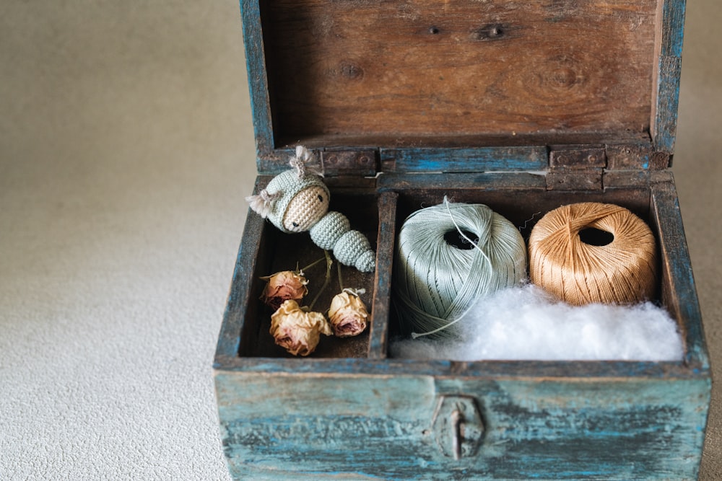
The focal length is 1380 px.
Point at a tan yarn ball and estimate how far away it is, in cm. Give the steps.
Location: (590, 259)
Endpoints: (528, 244), (655, 265)
Size in the image = sqrt((655 - 528)**2 + (265 - 244)**2) = 129 px
True size ~ 7.9 cm
Depth = focal length * true size / size in the image = 1380 * 7.9 / 129 = 84.5 cm
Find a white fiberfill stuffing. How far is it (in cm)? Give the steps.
Location: (551, 332)
Endpoints: (390, 345), (676, 329)
Size in the image = sqrt((676 - 390)**2 + (345 - 329)**2) = 286 px
True size ~ 16.6 cm
Depth = focal length * true size / size in the image = 1380 * 16.6 / 286 = 80.1 cm
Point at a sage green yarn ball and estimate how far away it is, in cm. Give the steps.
Location: (450, 265)
Endpoints: (397, 311), (507, 219)
Size in the image = sqrt((507 - 397)**2 + (311 - 219)**2) = 143 px
True size ~ 8.9 cm
Depth = focal length * true size / size in the image = 1380 * 8.9 / 143 = 85.9 cm
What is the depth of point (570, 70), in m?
0.907
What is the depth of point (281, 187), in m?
0.873
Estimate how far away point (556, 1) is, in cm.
88.9
